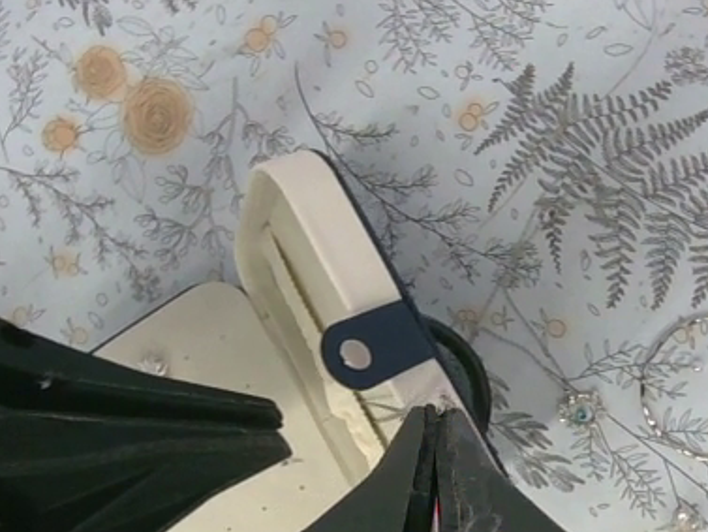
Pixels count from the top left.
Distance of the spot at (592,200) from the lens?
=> Approx. 33.3 cm.
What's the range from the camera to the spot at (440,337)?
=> Approx. 33.4 cm.
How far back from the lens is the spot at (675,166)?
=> Approx. 32.4 cm.
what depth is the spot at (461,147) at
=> Approx. 35.3 cm.
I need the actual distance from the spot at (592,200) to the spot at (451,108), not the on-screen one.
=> Approx. 8.0 cm.
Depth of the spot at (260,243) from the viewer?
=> Approx. 32.7 cm.
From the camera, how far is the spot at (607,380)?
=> Approx. 32.4 cm.
